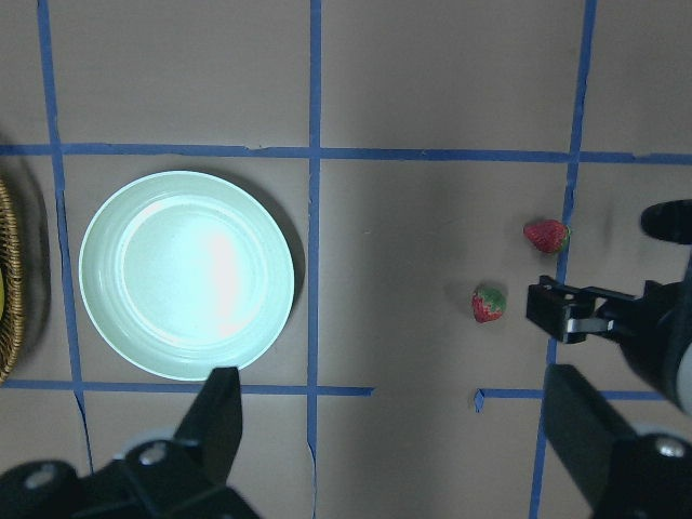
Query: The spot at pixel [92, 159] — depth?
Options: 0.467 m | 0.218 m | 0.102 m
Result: 0.467 m
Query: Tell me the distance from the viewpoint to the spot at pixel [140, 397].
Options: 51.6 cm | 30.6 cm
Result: 51.6 cm
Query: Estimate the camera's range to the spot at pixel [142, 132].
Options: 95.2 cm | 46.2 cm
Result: 46.2 cm
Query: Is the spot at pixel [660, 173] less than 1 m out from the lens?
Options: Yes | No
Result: Yes
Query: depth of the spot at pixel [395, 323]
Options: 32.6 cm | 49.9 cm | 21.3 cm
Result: 49.9 cm
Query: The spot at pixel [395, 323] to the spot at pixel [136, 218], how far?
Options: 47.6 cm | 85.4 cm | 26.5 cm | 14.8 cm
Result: 26.5 cm
